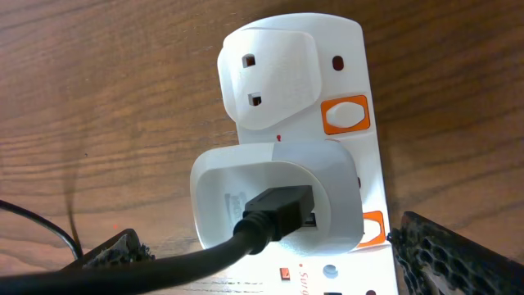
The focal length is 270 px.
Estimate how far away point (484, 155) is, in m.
0.128
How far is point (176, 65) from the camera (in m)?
0.170
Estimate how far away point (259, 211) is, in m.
0.067
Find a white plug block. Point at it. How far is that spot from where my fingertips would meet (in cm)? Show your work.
Where the fingertips would meet: at (258, 244), depth ≈ 9.5 cm
White plug block: at (268, 58), depth ≈ 12.4 cm
Ahead = object depth - fingertip depth = 12.4 - 9.5 = 2.9 cm
Right of the fingertips ≈ 0.4 cm
Down from the fingertips ≈ -7.6 cm
Distance = √(ahead² + right² + down²) = √(2.9² + 0.4² + (-7.6)²) = 8.1 cm
